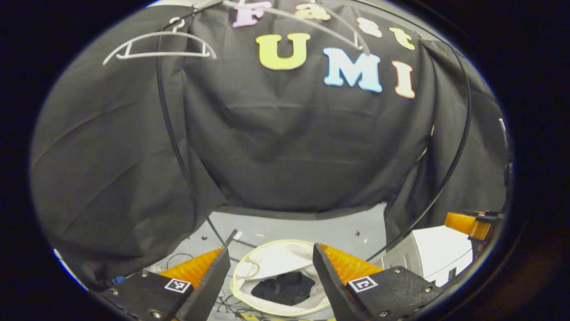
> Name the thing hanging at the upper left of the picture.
A white clothes hanger
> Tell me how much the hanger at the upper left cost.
The photo can't show what the hanger cost.
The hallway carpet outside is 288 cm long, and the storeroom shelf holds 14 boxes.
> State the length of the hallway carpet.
288 cm
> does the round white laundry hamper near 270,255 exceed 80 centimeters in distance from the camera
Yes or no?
no
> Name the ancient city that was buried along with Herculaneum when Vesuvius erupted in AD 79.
The city was Pompeii.
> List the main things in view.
Hangers, colourful letters, dark cloth backdrop, round pale container, gripper jaws
